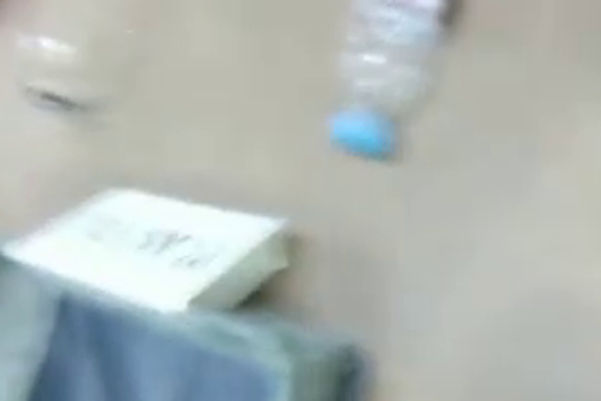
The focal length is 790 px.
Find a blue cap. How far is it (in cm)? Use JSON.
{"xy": [359, 131], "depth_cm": 45.7}
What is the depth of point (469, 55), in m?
0.470
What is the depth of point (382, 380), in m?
0.457
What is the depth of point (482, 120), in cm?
46.0
